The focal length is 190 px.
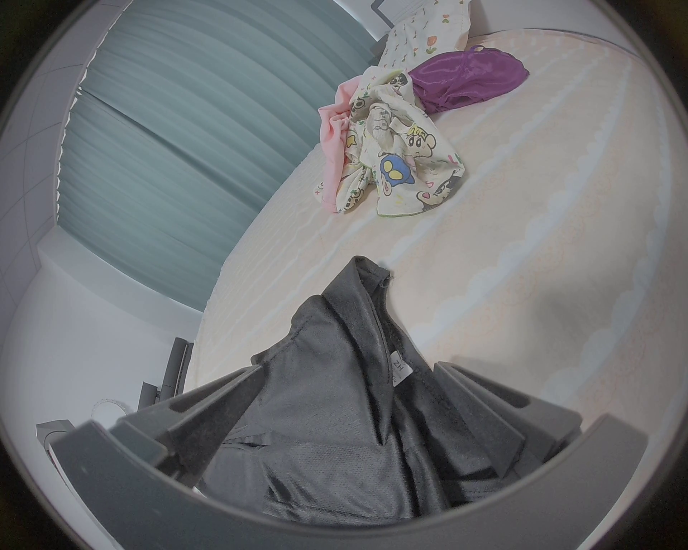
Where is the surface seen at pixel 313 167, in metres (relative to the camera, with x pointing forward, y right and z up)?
(0.621, -0.110, 0.398)

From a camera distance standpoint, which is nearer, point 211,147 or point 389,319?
point 389,319

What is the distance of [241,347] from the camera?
0.326 m

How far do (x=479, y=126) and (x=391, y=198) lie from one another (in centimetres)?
15.9

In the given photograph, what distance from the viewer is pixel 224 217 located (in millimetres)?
1445

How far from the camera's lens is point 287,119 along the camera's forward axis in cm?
106.2

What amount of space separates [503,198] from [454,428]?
0.534 feet

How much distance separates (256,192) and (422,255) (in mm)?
1606

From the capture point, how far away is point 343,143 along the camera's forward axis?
22.8 cm

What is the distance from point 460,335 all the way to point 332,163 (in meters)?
0.253

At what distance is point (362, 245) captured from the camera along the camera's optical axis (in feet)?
0.681

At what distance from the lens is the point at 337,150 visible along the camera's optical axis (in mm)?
225

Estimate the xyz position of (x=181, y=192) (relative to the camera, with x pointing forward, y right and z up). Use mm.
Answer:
(1190, -1384, 707)

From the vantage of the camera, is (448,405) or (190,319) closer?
(448,405)

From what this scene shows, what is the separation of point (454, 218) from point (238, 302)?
1.722ft

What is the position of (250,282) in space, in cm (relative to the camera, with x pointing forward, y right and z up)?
(47.7, -25.6, -1.9)

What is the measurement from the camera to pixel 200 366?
0.535 meters

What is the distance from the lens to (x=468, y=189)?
0.454 ft

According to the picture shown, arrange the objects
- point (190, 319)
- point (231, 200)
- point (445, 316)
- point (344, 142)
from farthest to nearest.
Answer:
1. point (190, 319)
2. point (231, 200)
3. point (344, 142)
4. point (445, 316)

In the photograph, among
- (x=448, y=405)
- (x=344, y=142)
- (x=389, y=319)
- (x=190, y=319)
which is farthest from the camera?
(x=190, y=319)

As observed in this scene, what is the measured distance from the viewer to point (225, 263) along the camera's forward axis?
51.16 inches

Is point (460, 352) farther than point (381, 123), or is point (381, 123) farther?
point (381, 123)

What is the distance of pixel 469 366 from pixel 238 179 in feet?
5.576
